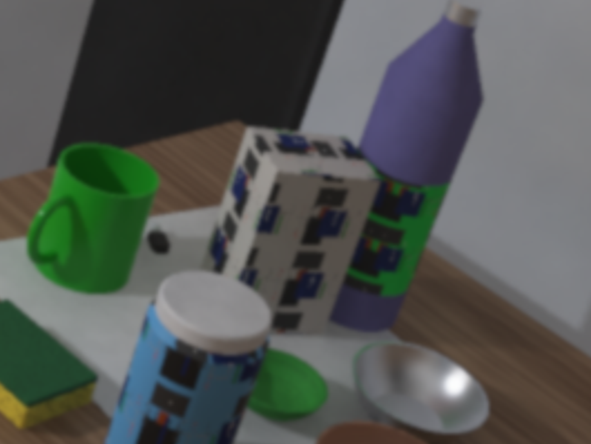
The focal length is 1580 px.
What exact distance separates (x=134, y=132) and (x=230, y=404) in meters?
1.47

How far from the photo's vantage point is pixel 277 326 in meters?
1.38

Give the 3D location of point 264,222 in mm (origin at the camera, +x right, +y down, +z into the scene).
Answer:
(-26, 0, 1306)

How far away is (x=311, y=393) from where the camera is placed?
129.5cm

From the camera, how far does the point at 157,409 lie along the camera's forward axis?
3.615 ft

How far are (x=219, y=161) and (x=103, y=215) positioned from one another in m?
0.34

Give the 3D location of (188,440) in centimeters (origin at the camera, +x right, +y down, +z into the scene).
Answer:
(-7.4, 15.0, 110.9)

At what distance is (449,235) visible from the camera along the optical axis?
1767 millimetres

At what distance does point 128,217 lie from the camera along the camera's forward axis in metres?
1.32

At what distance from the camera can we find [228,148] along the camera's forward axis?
5.446 feet

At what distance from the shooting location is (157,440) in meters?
1.11

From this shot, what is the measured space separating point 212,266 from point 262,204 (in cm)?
10.4

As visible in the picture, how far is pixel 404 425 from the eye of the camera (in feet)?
4.13

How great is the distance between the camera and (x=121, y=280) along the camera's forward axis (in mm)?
1357

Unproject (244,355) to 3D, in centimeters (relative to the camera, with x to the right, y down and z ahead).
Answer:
(-3.5, 9.1, 109.0)
